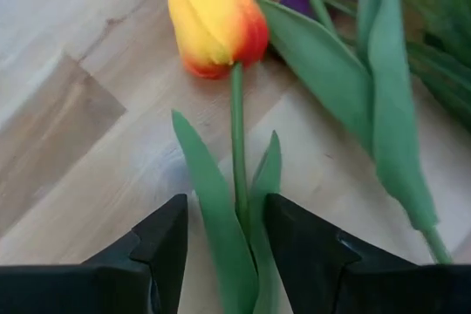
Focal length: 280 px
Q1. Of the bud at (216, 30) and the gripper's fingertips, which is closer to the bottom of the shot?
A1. the gripper's fingertips

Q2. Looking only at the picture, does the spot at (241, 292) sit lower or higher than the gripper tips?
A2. lower

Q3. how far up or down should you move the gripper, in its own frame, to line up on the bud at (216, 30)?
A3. up 6.4 cm

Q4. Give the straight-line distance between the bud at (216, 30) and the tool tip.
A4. approx. 6.5 cm

